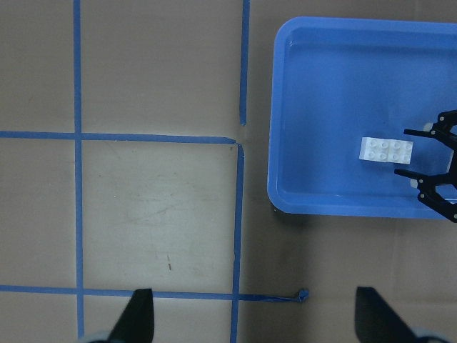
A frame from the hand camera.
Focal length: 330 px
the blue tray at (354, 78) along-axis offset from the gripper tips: 33.0 centimeters
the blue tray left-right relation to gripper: right
